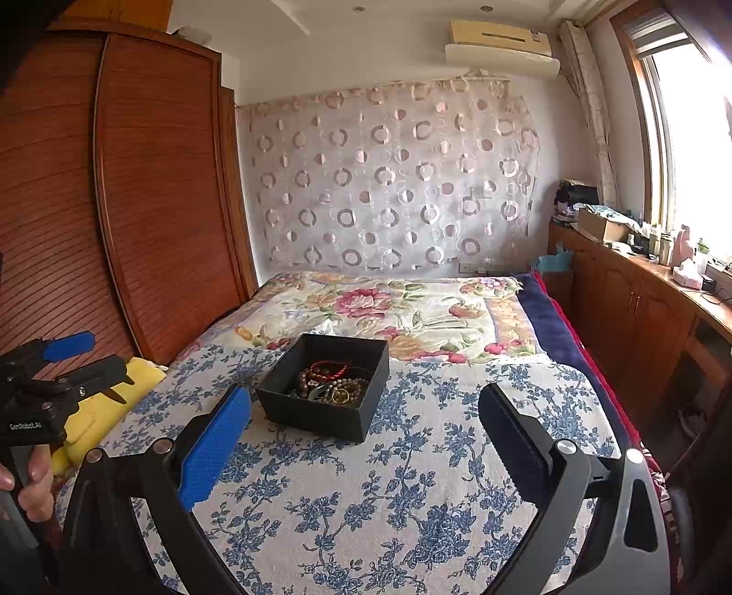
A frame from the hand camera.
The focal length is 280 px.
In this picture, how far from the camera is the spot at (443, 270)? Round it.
Around 217 centimetres.

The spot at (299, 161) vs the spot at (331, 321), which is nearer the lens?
The spot at (331, 321).

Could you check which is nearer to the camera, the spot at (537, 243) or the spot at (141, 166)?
The spot at (141, 166).

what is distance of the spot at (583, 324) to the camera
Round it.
Around 138 centimetres.

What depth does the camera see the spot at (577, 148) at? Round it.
Around 146 centimetres.

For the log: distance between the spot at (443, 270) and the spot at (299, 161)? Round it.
Around 144 centimetres.

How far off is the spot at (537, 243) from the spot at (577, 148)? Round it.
Around 91 centimetres.

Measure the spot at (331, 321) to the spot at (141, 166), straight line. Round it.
Around 100 centimetres.

